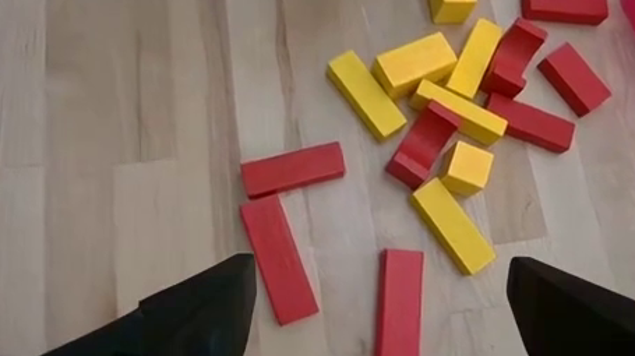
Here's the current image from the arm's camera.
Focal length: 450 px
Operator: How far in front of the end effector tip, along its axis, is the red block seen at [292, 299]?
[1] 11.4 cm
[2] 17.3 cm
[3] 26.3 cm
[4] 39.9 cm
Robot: [2]
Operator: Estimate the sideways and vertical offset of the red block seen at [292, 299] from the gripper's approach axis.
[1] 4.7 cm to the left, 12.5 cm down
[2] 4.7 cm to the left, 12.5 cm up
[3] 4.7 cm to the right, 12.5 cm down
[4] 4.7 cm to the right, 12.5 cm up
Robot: [1]
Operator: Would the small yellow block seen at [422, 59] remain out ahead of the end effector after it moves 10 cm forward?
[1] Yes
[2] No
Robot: [1]
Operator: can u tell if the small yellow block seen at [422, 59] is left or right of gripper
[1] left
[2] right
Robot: [2]
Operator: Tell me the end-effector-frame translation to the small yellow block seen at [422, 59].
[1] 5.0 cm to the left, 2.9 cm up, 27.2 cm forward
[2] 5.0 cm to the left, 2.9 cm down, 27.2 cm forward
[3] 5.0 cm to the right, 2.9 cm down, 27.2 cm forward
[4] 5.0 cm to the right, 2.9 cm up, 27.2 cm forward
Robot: [4]
